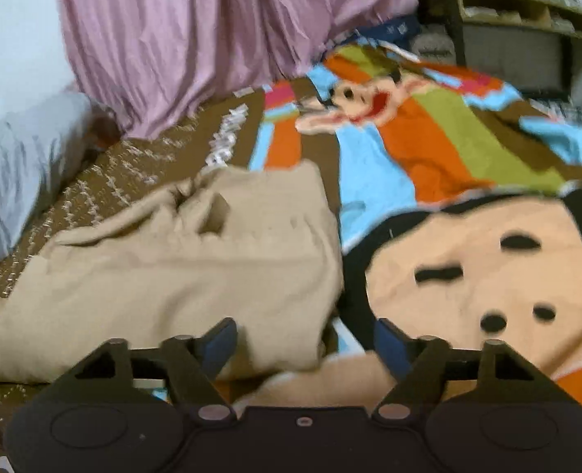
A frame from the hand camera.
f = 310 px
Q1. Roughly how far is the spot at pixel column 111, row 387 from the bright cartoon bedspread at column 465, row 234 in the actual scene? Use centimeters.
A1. approximately 25 cm

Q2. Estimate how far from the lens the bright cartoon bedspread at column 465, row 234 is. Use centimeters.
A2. approximately 22 cm

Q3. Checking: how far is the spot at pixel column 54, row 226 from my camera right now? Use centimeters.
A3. approximately 62 cm

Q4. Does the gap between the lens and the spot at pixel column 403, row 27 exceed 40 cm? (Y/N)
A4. Y

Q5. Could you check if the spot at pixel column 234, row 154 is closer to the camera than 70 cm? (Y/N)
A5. Y

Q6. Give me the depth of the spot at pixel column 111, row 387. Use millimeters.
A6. approximately 56 mm

